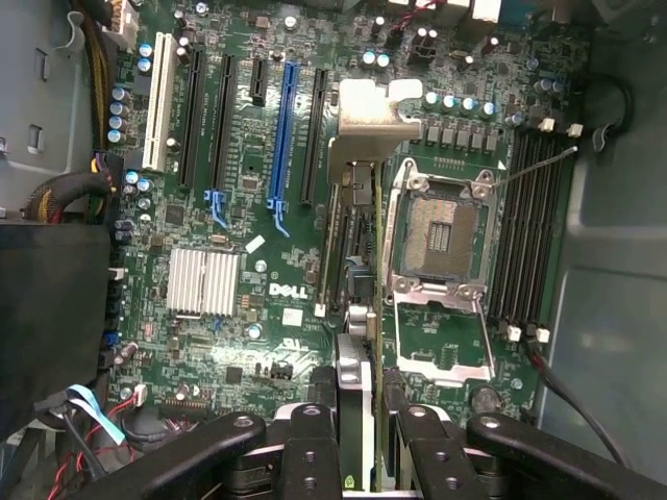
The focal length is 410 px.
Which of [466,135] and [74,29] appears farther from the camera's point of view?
[466,135]

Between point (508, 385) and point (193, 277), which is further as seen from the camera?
point (508, 385)

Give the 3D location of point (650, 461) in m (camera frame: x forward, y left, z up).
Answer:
(0.204, -0.160, -0.104)

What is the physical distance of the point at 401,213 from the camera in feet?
0.936

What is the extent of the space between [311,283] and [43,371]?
6.24 inches

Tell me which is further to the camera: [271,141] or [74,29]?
[271,141]

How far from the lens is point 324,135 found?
279mm

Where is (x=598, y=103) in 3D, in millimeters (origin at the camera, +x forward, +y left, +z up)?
(277, -182, 104)

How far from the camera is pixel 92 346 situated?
24.5 centimetres

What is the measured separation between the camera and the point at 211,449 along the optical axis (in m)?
0.088

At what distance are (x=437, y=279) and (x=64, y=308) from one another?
0.227 metres

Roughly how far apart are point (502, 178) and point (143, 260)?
256 mm

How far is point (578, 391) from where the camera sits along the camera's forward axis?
26.2 centimetres

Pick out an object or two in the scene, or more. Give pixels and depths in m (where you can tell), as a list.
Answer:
- gpu (365, 130)
- green motherboard (239, 229): 0.280 m

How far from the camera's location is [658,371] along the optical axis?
0.681ft

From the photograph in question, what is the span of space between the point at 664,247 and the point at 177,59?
0.310 metres

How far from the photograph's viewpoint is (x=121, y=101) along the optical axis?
0.869ft

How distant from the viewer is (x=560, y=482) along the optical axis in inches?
3.35
